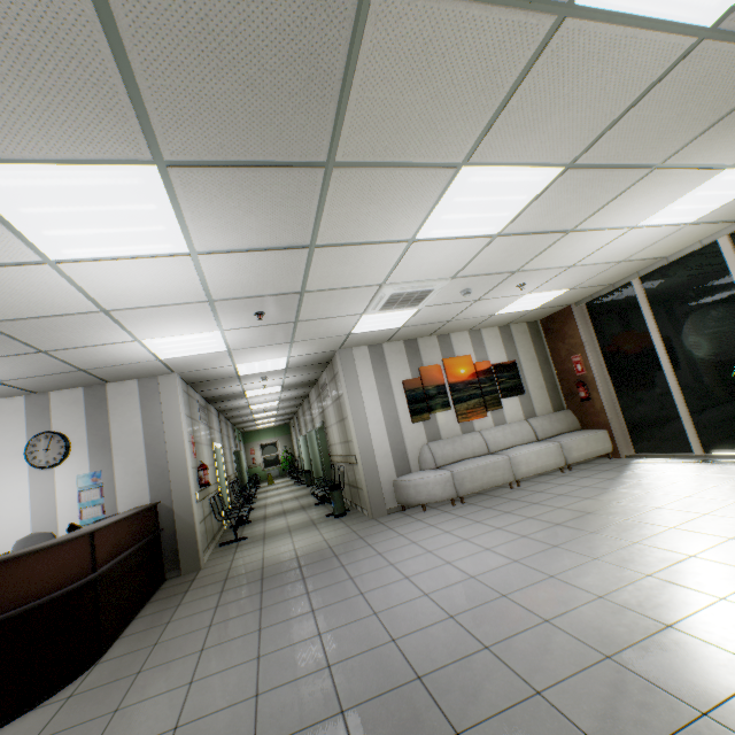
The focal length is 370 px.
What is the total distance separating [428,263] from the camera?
14.0ft

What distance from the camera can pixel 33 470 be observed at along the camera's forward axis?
18.7 feet

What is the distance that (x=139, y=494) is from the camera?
5.98m

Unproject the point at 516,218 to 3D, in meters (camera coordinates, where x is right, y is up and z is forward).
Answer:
(1.49, 1.49, 3.67)

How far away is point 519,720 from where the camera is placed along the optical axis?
1.84 m

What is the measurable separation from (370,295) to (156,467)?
4.59 m

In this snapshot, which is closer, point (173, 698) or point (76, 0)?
point (76, 0)

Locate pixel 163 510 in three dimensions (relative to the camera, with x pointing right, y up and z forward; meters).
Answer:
(-3.33, -2.34, 6.01)

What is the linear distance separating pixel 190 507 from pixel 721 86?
7698mm

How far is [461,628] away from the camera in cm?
273

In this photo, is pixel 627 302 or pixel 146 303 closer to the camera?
pixel 146 303

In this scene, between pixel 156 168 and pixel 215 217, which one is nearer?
pixel 156 168

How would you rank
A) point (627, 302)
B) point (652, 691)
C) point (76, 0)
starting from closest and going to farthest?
point (76, 0) < point (652, 691) < point (627, 302)

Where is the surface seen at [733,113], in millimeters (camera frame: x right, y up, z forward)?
(2772, 1928, 2785)

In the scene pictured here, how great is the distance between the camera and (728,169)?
11.9 ft

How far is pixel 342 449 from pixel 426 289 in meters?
4.92

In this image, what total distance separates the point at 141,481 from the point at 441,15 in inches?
271

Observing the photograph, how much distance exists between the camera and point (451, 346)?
8.09m

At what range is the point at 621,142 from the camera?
2848 mm

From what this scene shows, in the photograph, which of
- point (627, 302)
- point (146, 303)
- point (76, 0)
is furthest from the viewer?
point (627, 302)

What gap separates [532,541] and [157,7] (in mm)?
5016

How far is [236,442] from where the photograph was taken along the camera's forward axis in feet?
57.0

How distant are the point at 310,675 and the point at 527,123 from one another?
13.3 ft
